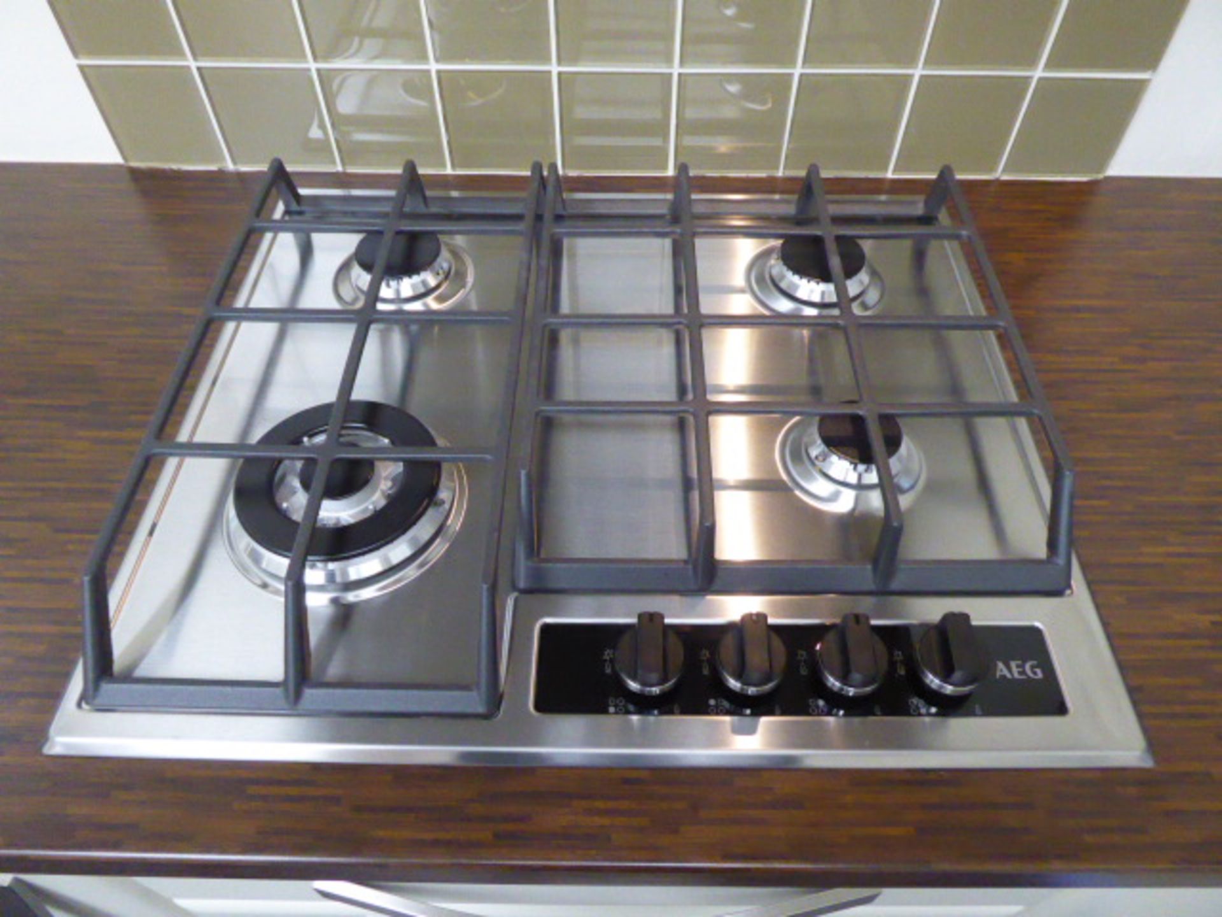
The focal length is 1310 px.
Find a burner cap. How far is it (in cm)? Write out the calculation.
Position in the image: (338, 484)
Opposite edges: (236, 514), (436, 462)
Apparent size = √((436 - 236)² + (514 - 462)²) = 207 px
Real size ≈ 12.9 cm
Distance from the camera = focal length × real size / apparent size = 1310 × 12.9 / 207 = 81.6 cm
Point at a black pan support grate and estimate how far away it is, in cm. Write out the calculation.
Position in the image: (701, 405)
Opposite edges: (534, 321), (1072, 488)
Apparent size = √((1072 - 534)² + (488 - 321)²) = 563 px
Real size ≈ 35.0 cm
Distance from the camera = focal length × real size / apparent size = 1310 × 35.0 / 563 = 81.4 cm
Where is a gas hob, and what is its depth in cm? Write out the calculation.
Position in the image: (603, 495)
Opposite edges: (123, 495), (1065, 495)
Apparent size = 1065 - 123 = 942 px
Real size ≈ 59.3 cm
Distance from the camera = focal length × real size / apparent size = 1310 × 59.3 / 942 = 82.5 cm
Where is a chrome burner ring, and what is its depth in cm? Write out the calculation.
Position in the image: (363, 565)
Opposite edges: (244, 575), (461, 523)
Apparent size = √((461 - 244)² + (575 - 523)²) = 223 px
Real size ≈ 13.8 cm
Distance from the camera = focal length × real size / apparent size = 1310 × 13.8 / 223 = 81.1 cm
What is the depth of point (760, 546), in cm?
82.9
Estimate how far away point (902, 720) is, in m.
0.759
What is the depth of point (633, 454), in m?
0.881
